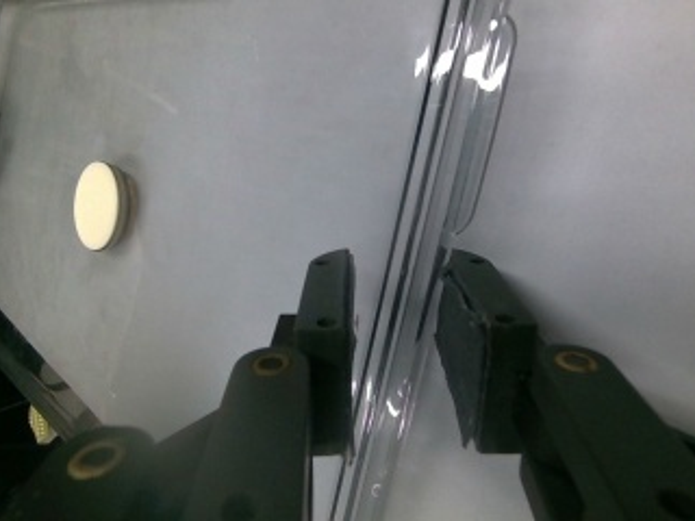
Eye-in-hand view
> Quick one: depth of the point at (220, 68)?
154 mm
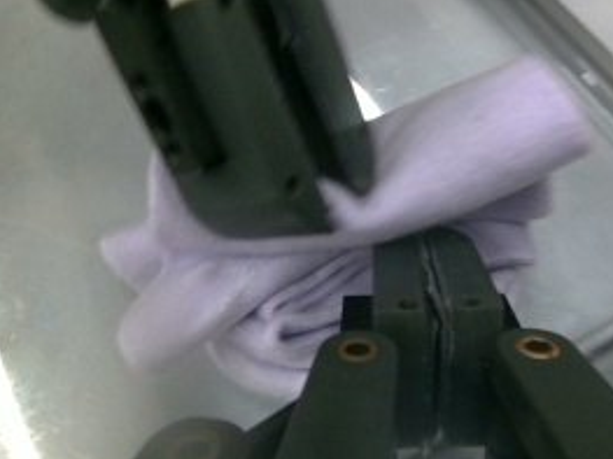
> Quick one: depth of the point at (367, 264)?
91 mm
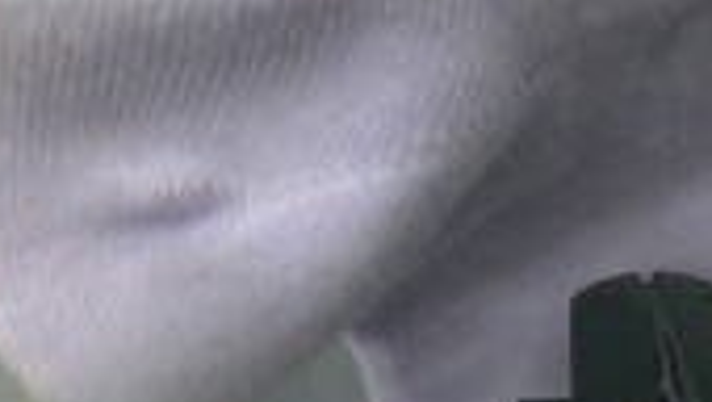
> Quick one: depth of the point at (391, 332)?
104 mm
